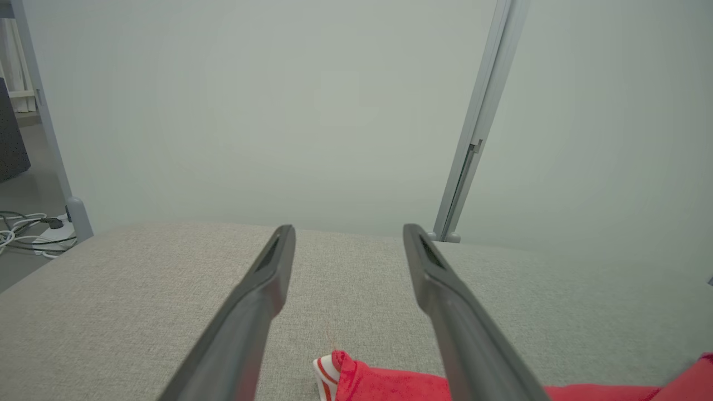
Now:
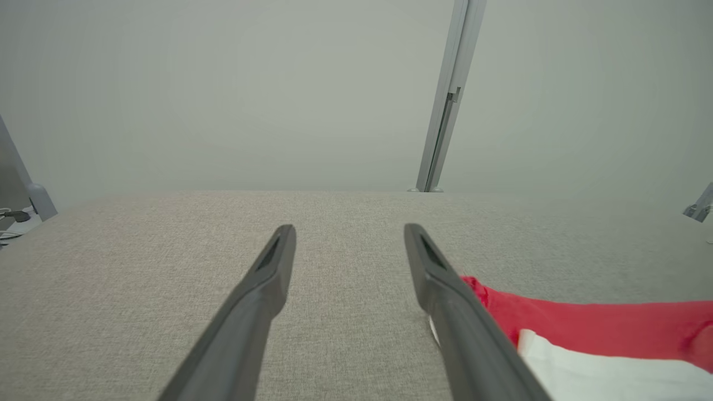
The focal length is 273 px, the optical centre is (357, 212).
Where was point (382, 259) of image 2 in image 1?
[396, 316]
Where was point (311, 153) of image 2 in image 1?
[333, 192]
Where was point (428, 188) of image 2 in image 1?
[443, 238]
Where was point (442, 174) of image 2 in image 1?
[459, 220]
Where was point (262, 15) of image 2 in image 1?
[301, 66]
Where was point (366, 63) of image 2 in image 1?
[393, 113]
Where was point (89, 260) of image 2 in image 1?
[124, 290]
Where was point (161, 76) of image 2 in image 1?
[204, 112]
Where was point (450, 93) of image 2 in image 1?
[472, 144]
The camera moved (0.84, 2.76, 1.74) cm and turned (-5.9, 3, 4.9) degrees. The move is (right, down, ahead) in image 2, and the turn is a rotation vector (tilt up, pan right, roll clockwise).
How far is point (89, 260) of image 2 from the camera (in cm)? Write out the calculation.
In image 1: (124, 290)
Lens distortion: too large to triangulate
Depth ~ 25.1 cm
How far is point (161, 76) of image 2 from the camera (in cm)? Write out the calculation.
In image 1: (204, 112)
Lens distortion: too large to triangulate
Depth ~ 55.7 cm
